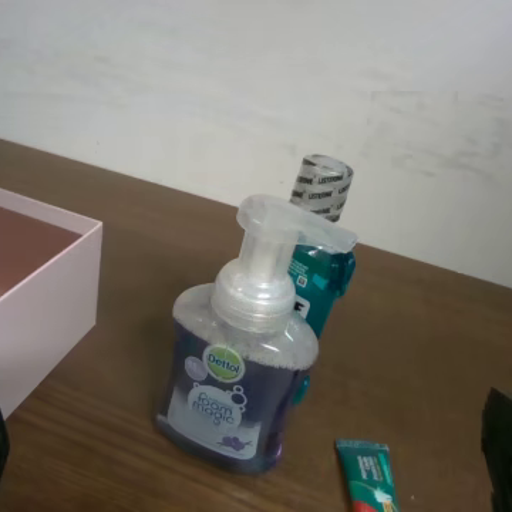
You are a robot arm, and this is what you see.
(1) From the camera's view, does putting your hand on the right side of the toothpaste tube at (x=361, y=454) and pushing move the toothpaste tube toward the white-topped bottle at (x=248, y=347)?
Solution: Yes
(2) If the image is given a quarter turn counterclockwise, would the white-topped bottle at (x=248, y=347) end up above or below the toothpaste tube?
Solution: Below
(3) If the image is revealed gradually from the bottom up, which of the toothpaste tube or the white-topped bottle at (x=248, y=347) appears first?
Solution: The toothpaste tube
